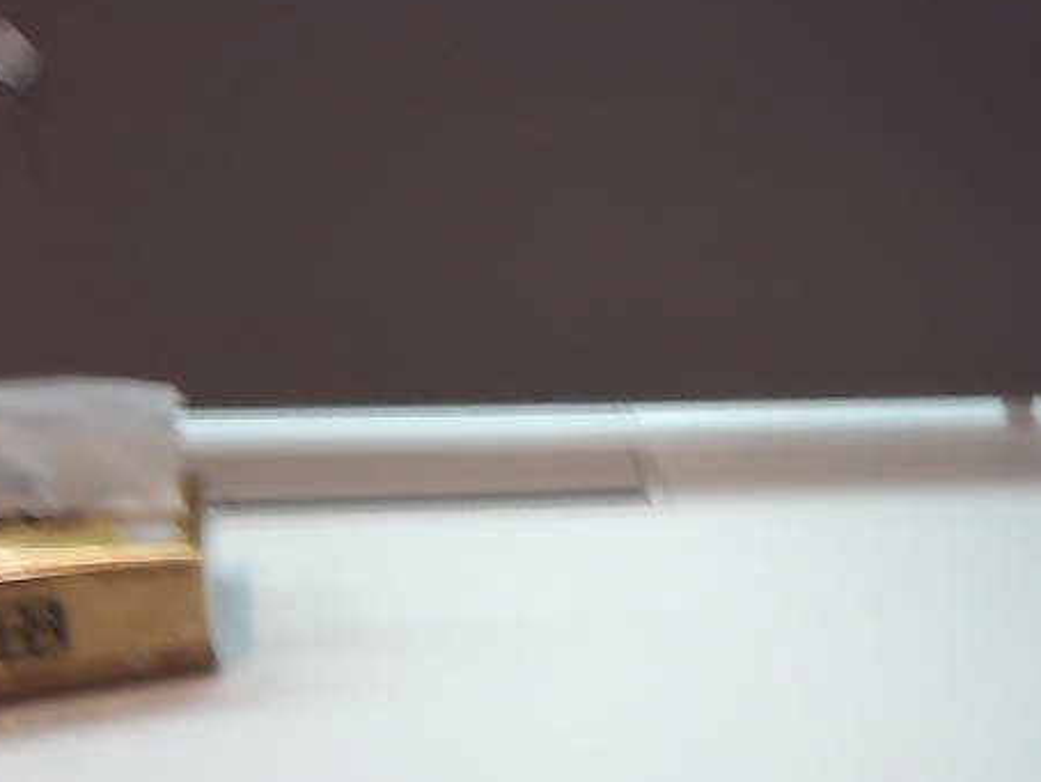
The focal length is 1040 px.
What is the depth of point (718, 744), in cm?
42.1
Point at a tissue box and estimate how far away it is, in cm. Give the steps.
Location: (53, 601)
Opposite edges: (52, 517), (76, 686)
Apparent size = sqrt((76 - 52)**2 + (686 - 517)**2) = 171 px
Actual size ~ 7.0 cm
Depth = focal length * actual size / apparent size = 1040 * 7.0 / 171 = 42.6 cm
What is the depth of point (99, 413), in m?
0.460
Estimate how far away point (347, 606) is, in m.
0.514
